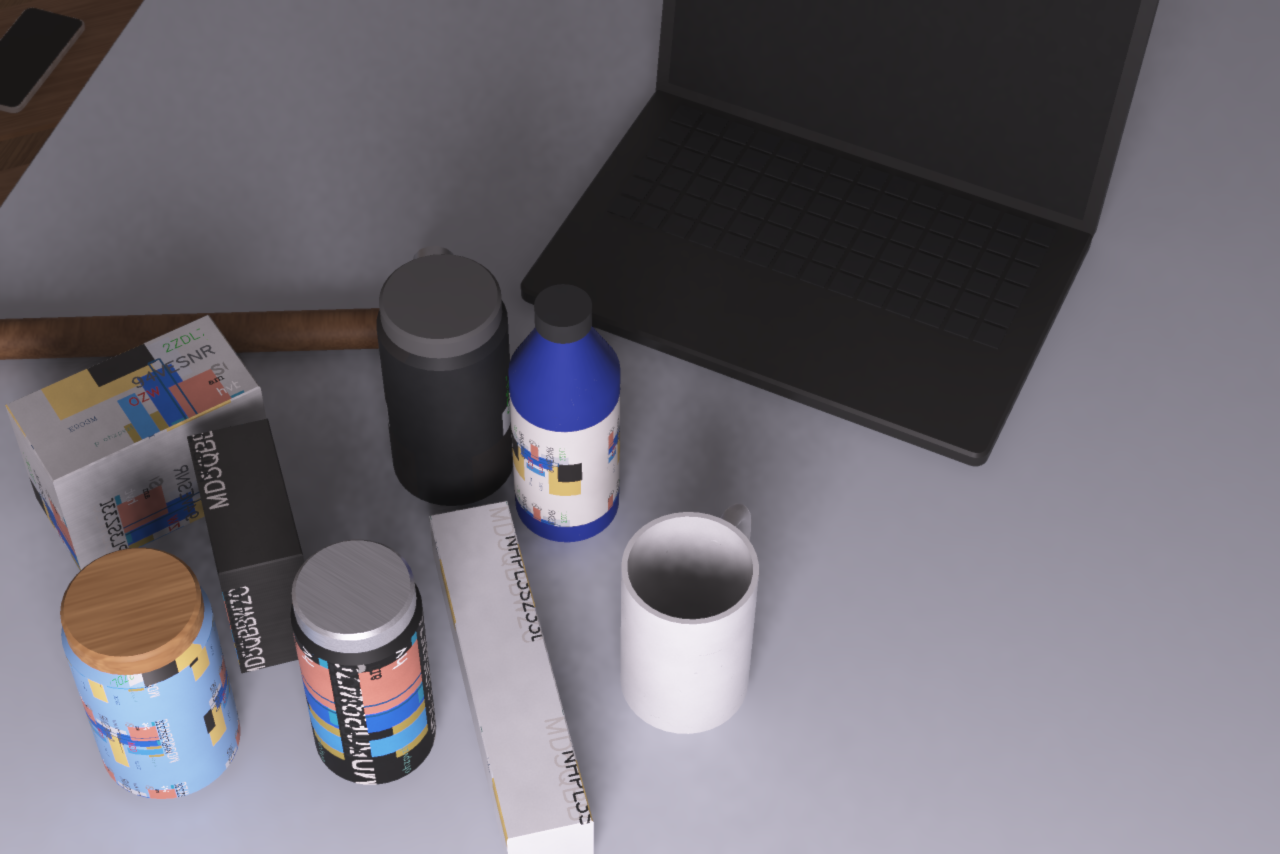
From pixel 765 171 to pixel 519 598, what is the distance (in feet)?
1.255

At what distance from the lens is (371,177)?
1.418 metres

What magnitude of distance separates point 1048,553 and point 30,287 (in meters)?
0.642

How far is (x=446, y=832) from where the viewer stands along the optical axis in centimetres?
111.8

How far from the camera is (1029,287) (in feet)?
4.422

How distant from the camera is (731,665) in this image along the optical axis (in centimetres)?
112.0

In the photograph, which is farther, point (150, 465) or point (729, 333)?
point (729, 333)

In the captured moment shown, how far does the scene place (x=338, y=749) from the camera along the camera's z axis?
110.7 centimetres

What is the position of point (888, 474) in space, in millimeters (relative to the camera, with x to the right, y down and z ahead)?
(145, 28, 1269)

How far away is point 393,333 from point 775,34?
14.96 inches

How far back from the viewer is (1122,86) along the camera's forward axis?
4.265ft

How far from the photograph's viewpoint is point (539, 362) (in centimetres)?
113.8

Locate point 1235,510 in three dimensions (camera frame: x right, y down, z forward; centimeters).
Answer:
(34.4, 4.8, 125.6)

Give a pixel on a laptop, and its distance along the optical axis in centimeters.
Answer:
(861, 200), 139.2 centimeters

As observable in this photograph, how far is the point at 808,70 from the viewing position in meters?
1.393

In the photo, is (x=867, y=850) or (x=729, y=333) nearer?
(x=867, y=850)

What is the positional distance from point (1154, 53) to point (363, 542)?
73.3cm

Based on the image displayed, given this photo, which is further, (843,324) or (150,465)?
(843,324)
